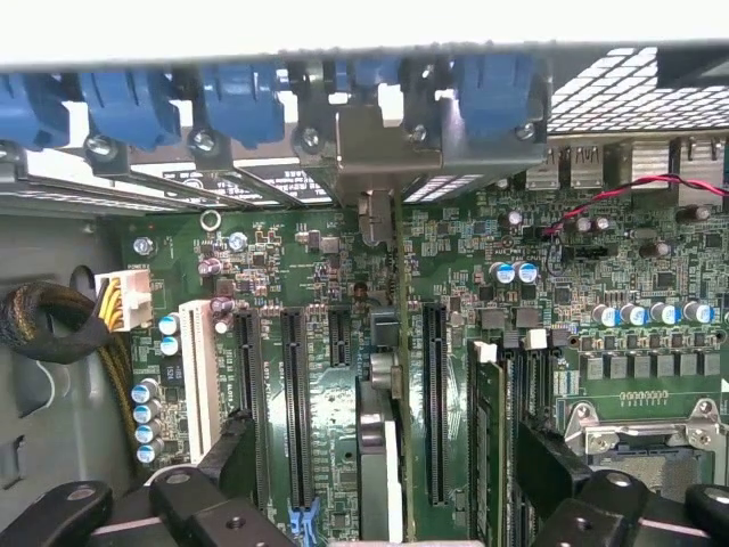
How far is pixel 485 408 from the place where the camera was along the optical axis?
190 millimetres

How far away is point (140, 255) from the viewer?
19.6cm

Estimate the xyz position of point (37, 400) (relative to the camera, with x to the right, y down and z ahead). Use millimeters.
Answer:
(-113, 42, 154)

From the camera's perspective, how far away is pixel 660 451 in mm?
201

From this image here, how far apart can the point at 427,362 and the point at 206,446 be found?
4.00 inches

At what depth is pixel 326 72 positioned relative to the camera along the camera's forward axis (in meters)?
0.077

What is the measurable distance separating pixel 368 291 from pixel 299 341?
0.123 feet

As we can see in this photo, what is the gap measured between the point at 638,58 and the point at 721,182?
109 millimetres

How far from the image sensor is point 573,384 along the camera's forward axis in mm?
201

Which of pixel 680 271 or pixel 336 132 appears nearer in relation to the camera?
pixel 336 132

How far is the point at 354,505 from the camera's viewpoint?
8.09 inches

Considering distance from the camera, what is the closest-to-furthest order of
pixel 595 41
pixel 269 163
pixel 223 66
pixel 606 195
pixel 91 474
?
pixel 595 41, pixel 223 66, pixel 269 163, pixel 606 195, pixel 91 474

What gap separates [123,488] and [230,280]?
10.5 centimetres

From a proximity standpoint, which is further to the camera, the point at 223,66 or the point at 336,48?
the point at 223,66

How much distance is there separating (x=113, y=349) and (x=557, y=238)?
0.197 m

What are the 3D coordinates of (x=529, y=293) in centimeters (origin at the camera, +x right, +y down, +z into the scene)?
(7.3, 0.6, 19.6)

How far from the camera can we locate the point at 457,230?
195 millimetres

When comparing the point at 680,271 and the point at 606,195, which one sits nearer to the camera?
the point at 606,195

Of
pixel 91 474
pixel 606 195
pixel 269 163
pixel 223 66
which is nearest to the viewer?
pixel 223 66

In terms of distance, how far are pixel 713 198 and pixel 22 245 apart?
24.6cm

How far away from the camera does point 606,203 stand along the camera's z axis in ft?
0.635

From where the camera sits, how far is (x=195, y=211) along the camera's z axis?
19.2 cm

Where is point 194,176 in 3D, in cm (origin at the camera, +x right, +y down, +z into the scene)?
(-3.9, -2.4, 10.4)
